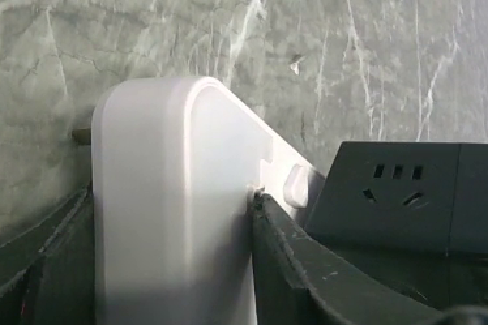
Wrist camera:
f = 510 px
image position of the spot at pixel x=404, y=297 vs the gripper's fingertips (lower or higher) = lower
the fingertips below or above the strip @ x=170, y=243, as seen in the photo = above
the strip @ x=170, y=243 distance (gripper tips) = 29 mm
